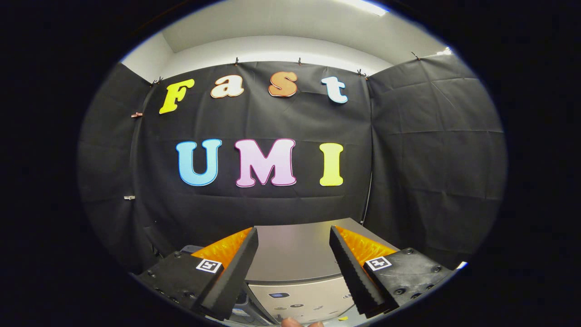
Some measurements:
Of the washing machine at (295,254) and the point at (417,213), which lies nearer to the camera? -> the washing machine at (295,254)
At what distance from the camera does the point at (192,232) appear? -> roughly 74cm
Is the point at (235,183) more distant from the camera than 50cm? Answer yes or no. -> yes
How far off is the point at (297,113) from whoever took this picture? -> roughly 87cm
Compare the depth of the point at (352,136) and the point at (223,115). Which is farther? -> the point at (352,136)
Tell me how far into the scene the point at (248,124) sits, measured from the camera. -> roughly 82cm
